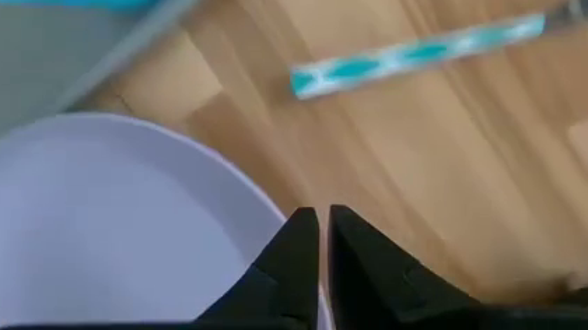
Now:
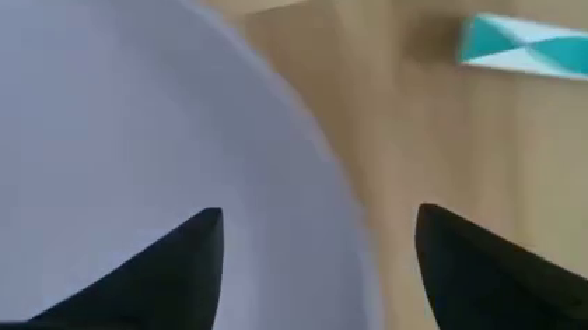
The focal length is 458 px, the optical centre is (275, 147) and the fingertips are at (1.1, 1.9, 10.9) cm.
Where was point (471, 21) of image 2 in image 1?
[290, 74]
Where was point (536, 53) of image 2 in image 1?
[329, 78]
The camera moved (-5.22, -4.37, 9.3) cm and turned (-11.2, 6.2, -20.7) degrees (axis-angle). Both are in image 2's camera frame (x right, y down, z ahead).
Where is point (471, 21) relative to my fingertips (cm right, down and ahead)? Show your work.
Match in image 1: (290, 74)
Lens distortion: small
Without the rotation = (290, 74) rotated by (11.2, -6.2, 20.7) degrees = (284, -18)
Parallax in x = 284 - 471 = -187 px
Pixels from centre = 284 - 275 = 9 px
Depth = (focal length * move right - pixels from centre * move ahead) / parallax = (458 * (-5.22) - 9 * 9.3) / (-187) = (-2390.76 - 83.7) / (-187) = -2474.46 / (-187) = 13.2 cm
Right of the camera = (x - centre x) * depth / focal length = (471 - 275) * 13.2 / 458 = 5.6 cm
Down from the camera = (y - centre y) * depth / focal length = (21 - 147) * 13.2 / 458 = -3.6 cm
From the fingertips = (right, down, depth) - fingertips = (5.6, -3.6, 13.2) - (1.1, 1.9, 10.9) = (4.5, -5.5, 2.3) cm
Between the fingers? no
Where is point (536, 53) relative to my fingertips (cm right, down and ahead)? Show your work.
Match in image 1: (329, 78)
Lens distortion: small
Without the rotation = (329, 78) rotated by (11.2, -6.2, 20.7) degrees = (319, 2)
Parallax in x = 319 - 536 = -217 px
Pixels from centre = 319 - 275 = 44 px
Depth = (focal length * move right - pixels from centre * move ahead) / parallax = (458 * (-5.22) - 44 * 9.3) / (-217) = (-2390.76 - 409.2) / (-217) = -2799.96 / (-217) = 12.9 cm
Right of the camera ≈ 7.5 cm
Down from the camera ≈ -2.7 cm
From the fingertips = (right, down, depth) - fingertips = (7.5, -2.7, 12.9) - (1.1, 1.9, 10.9) = (6.4, -4.6, 2.0) cm
Between the fingers? no
